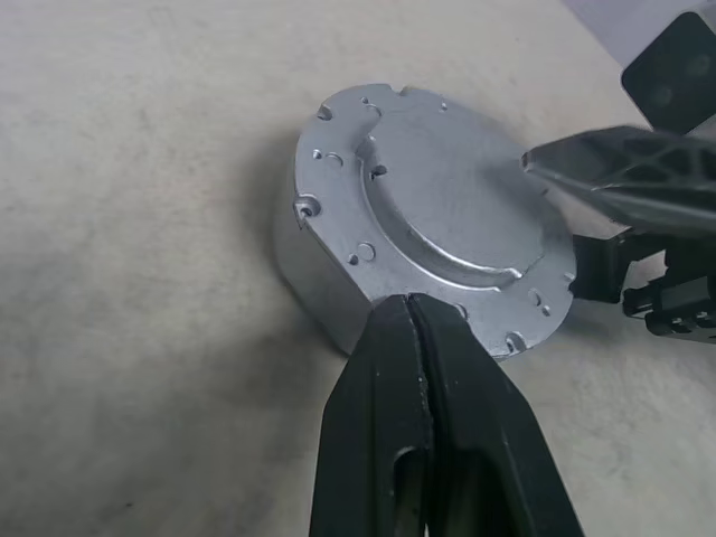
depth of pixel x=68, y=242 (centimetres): 10
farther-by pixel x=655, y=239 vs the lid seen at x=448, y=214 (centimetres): 4
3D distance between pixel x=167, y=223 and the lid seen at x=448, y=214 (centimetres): 7
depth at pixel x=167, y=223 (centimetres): 11
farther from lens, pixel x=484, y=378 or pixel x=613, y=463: pixel x=613, y=463
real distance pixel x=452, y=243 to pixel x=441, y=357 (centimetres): 5
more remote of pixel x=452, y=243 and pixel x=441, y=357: pixel x=452, y=243
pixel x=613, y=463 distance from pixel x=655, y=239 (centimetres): 8
